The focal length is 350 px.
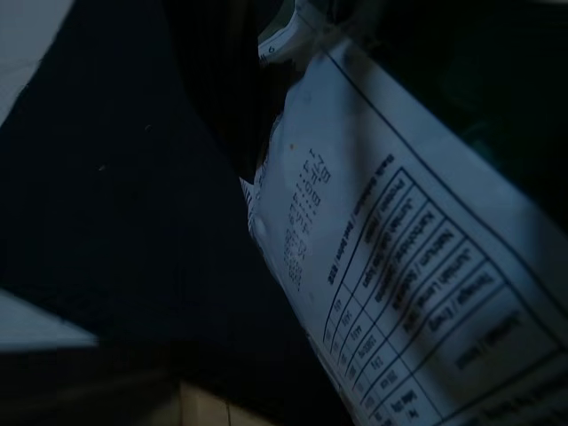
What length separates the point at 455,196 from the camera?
2.65 inches

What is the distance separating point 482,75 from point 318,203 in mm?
41

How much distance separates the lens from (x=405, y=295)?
8.1 centimetres

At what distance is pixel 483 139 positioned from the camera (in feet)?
0.21

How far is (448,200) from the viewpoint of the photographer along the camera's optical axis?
68mm

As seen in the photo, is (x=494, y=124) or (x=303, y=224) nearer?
(x=494, y=124)

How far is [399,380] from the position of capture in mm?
84

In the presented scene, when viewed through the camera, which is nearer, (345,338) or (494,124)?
(494,124)

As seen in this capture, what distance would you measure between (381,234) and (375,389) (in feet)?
0.12

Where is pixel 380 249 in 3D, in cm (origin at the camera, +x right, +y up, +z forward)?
(2.2, -0.8, 8.2)

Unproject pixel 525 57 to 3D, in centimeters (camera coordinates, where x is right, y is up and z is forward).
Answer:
(4.2, 2.8, 6.1)

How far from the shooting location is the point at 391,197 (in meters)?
0.08

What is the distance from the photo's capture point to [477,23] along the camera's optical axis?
64 mm

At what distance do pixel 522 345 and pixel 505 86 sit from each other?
4.7 cm

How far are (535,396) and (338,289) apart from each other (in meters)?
0.04

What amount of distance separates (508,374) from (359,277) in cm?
3.3

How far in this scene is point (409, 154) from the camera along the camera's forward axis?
7.3 cm

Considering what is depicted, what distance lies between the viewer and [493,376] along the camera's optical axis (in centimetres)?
6.7

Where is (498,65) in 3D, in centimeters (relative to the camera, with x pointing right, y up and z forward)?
(3.9, 2.8, 6.4)
